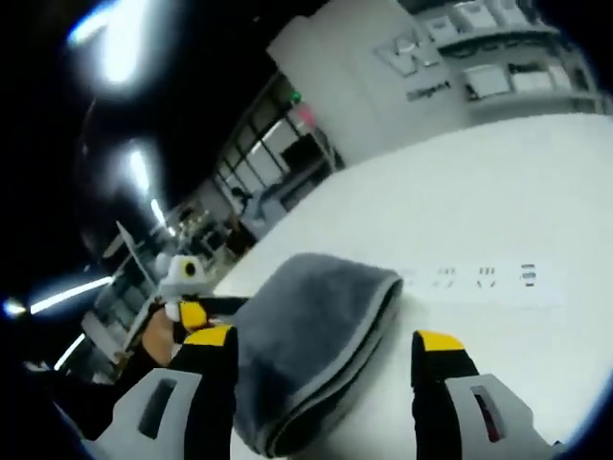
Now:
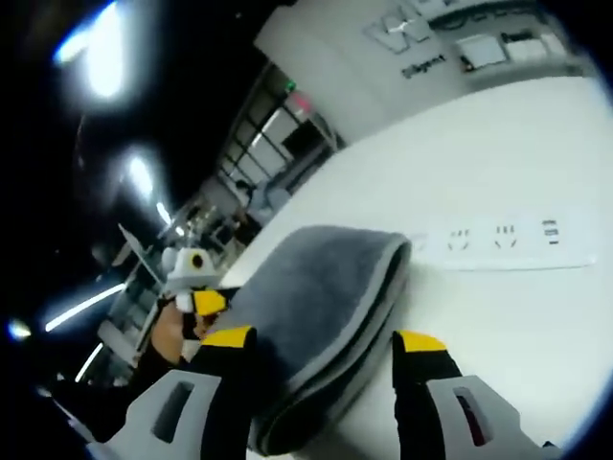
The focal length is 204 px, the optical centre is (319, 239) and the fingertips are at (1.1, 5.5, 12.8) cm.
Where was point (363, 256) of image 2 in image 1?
[359, 288]
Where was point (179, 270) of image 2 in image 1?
[172, 277]
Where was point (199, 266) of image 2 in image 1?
[192, 274]
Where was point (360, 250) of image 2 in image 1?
[356, 282]
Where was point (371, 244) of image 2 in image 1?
[366, 278]
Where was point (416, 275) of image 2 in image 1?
[405, 307]
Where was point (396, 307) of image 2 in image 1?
[386, 334]
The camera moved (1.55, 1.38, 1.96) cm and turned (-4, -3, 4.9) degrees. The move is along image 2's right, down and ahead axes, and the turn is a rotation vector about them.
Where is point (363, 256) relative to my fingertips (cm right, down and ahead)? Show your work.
Same point in image 1: (359, 288)
Lens distortion: too large to triangulate
Estimated depth ≈ 13.6 cm
Right of the camera = (x - centre x) · depth / focal length = (363 - 319) · 13.6 / 204 = 2.9 cm
Down from the camera = (y - centre y) · depth / focal length = (256 - 239) · 13.6 / 204 = 1.1 cm
From the fingertips = (right, down, depth) - fingertips = (2.9, 1.1, 13.6) - (1.1, 5.5, 12.8) = (1.8, -4.4, 0.8) cm
Would the fingertips close on that exact spot? no
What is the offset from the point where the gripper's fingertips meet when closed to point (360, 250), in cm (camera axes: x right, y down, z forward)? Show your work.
Same point in image 1: (356, 282)
Lens distortion: too large to triangulate
Estimated depth ≈ 14.1 cm
Right of the camera = (x - centre x) · depth / focal length = (360 - 319) · 14.1 / 204 = 2.8 cm
Down from the camera = (y - centre y) · depth / focal length = (250 - 239) · 14.1 / 204 = 0.8 cm
From the fingertips = (right, down, depth) - fingertips = (2.8, 0.8, 14.1) - (1.1, 5.5, 12.8) = (1.7, -4.7, 1.3) cm
Would the fingertips close on that exact spot? no
